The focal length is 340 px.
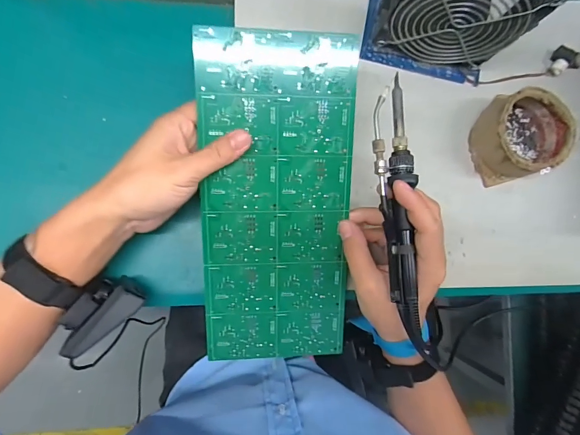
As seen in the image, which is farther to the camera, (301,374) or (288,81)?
(301,374)

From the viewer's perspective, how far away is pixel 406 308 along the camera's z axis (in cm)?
27.6

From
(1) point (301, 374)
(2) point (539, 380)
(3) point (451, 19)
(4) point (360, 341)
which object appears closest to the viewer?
(3) point (451, 19)

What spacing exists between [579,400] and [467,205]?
0.574 metres

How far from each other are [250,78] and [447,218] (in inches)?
9.85

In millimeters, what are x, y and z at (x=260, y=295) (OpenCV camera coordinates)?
(-28, 76, 330)

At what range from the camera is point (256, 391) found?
1.323 ft

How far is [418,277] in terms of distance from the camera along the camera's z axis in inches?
10.92

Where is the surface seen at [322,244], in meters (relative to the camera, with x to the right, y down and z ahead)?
(0.031, 0.026, 0.324)

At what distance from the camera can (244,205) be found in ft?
1.009

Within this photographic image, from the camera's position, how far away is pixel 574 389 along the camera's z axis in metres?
0.634

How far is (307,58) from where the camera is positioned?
0.283 m

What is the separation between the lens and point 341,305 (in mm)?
340

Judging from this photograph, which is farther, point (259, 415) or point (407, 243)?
point (259, 415)

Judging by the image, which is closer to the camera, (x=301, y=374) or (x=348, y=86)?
(x=348, y=86)

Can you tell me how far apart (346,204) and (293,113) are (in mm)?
95

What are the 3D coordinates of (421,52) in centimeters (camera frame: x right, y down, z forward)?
(13.8, -17.3, 35.6)

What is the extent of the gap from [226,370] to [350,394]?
0.593ft

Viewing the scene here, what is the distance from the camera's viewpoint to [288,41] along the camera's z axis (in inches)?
11.00

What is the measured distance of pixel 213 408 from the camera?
373mm

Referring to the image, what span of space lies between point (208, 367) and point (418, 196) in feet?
1.275

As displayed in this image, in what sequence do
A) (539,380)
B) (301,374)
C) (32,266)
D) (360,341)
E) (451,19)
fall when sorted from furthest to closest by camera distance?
1. (539,380)
2. (301,374)
3. (360,341)
4. (451,19)
5. (32,266)

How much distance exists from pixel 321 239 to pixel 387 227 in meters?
0.065
